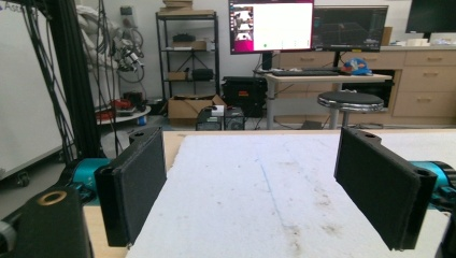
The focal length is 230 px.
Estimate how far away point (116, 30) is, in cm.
296.4
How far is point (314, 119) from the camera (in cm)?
280.4
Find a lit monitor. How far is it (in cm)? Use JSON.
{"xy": [271, 26], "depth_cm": 171.7}
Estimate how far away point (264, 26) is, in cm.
171.0
